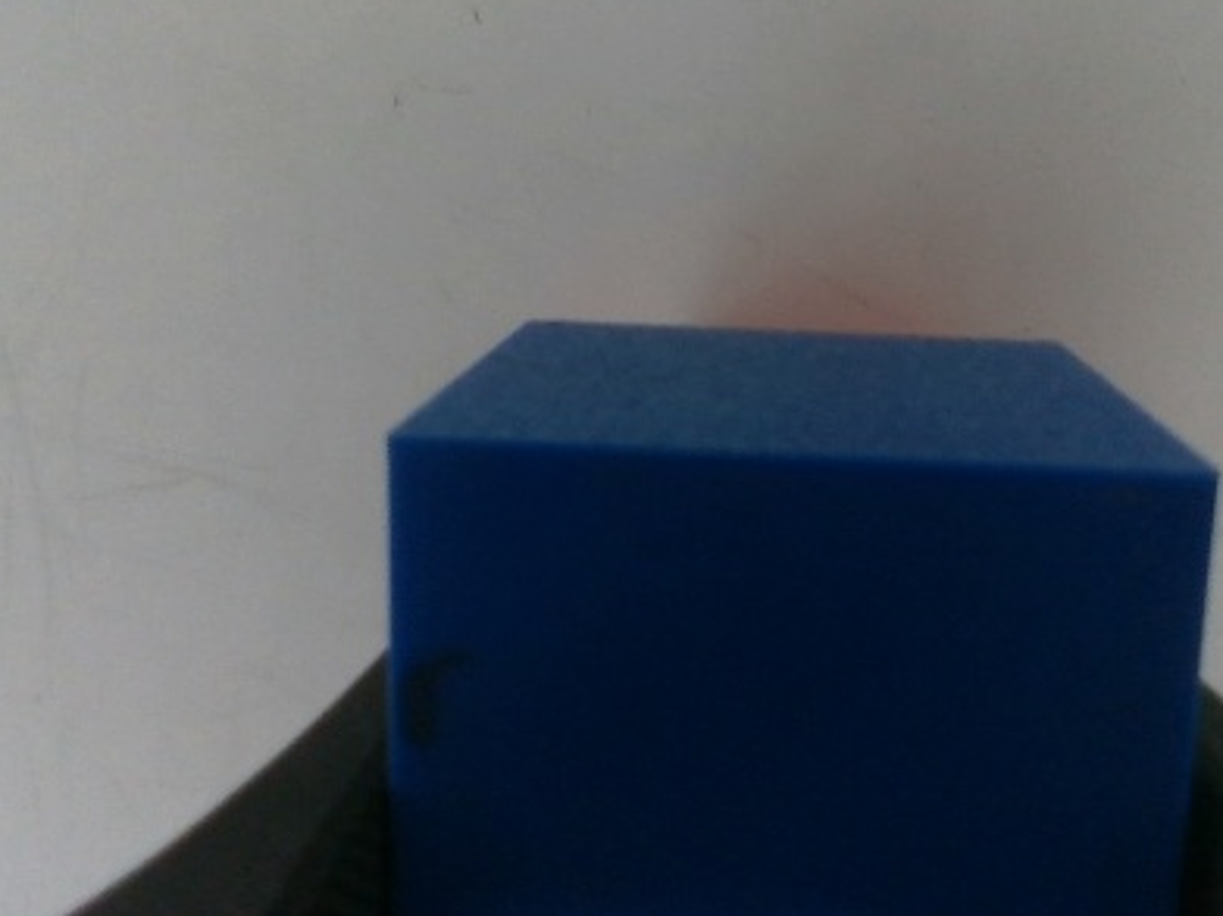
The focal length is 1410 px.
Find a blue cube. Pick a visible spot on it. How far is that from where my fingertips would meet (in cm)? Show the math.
Where the fingertips would meet: pixel (757, 760), depth ≈ 11.9 cm
Blue cube: pixel (792, 629), depth ≈ 9.6 cm
Forward = object depth - fingertip depth = 9.6 - 11.9 = -2.3 cm
Right of the fingertips ≈ 0.1 cm
Down from the fingertips ≈ -1.5 cm
Distance = √(forward² + right² + down²) = √((-2.3)² + 0.1² + (-1.5)²) = 2.7 cm
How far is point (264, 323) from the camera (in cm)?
23.2
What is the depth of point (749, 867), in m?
0.098
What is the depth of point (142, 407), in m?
0.232
